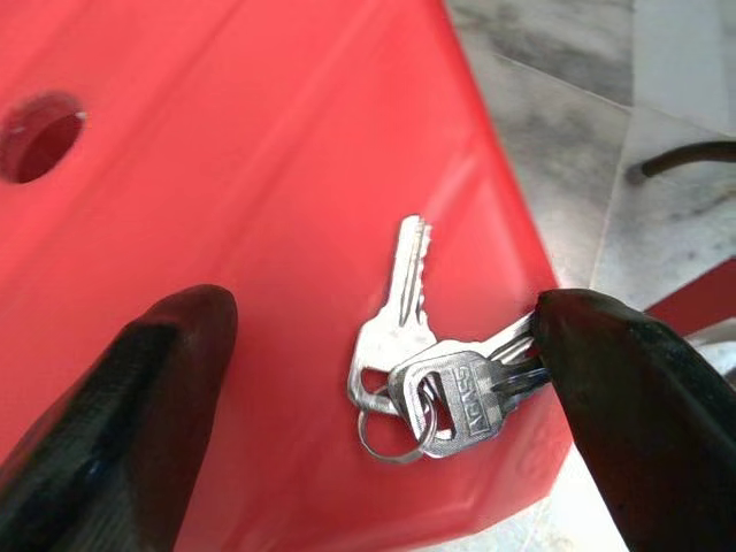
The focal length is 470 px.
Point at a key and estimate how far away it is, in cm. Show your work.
Pixel: (481, 378)
Endpoints: (453, 341), (494, 436)
Apparent span = √((494 - 453)² + (436 - 341)²) = 103 px
Real span ≈ 2.1 cm
Distance from the camera = focal length · real span / apparent span = 470 · 2.1 / 103 = 9.6 cm
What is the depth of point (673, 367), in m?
0.064
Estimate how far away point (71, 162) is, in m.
0.123
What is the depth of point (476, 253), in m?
0.110
